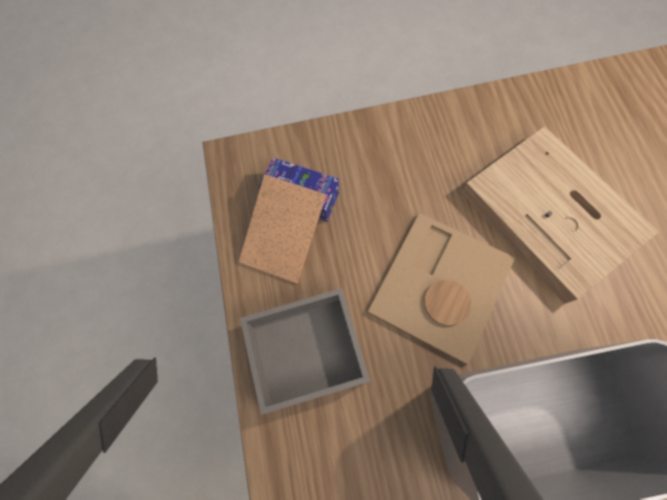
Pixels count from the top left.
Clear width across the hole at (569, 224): 2.0 cm
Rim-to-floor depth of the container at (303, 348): 3.6 cm
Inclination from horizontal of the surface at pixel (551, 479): 89 deg
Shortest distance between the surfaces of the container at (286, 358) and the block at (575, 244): 20.1 cm
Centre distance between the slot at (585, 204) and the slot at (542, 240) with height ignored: 7.1 cm
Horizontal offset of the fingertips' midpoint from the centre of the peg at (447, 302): 15.6 cm
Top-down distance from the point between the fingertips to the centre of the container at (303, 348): 4.3 cm
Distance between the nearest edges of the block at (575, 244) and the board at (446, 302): 1.0 cm
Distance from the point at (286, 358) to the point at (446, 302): 19.4 cm
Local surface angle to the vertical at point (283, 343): 90 deg
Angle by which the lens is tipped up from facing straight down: 18 deg
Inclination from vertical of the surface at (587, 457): 90 deg
